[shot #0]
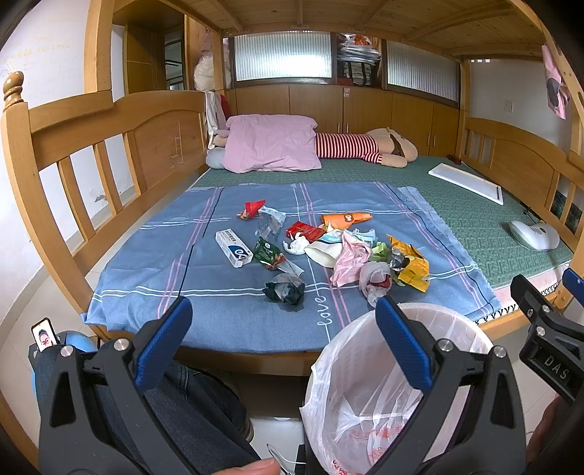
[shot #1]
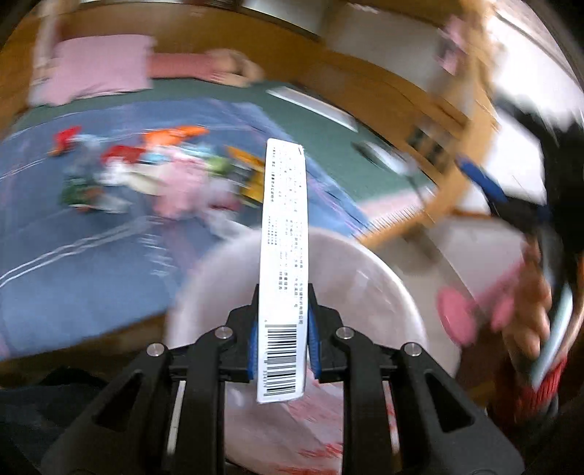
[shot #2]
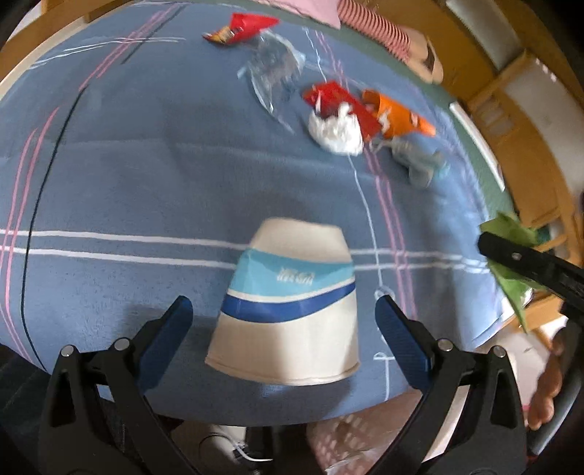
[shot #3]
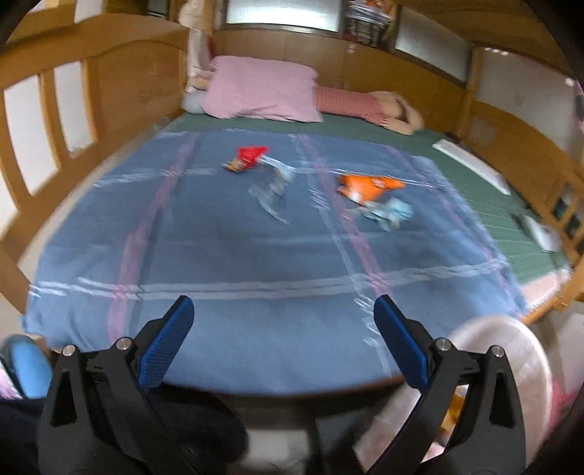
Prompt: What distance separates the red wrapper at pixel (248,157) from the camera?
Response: approx. 420 millimeters

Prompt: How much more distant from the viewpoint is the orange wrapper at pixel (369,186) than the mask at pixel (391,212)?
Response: approx. 62 millimeters

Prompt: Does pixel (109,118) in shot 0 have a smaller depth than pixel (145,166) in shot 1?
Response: no

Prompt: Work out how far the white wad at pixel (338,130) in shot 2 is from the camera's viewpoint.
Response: approx. 195 millimeters

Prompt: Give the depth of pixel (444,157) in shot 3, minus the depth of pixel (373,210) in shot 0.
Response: 139 millimeters

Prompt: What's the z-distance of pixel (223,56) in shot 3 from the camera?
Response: approx. 797 millimeters

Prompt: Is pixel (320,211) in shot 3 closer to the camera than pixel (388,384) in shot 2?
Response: no

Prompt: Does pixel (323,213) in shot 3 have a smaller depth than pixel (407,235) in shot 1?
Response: yes

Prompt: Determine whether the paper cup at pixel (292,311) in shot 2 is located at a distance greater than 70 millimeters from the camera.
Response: yes

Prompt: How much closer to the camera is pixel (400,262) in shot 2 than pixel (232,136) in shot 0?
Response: 878 millimeters

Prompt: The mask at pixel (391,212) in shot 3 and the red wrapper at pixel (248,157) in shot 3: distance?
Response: approx. 287 millimeters

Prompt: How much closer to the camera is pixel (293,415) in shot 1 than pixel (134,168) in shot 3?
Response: 239 millimeters

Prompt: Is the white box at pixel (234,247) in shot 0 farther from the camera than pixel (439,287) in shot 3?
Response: yes

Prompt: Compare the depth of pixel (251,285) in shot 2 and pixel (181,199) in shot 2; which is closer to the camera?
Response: pixel (251,285) in shot 2

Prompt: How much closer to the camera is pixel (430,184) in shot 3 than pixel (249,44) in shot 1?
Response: 602 millimeters

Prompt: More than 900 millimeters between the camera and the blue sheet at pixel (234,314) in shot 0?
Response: no

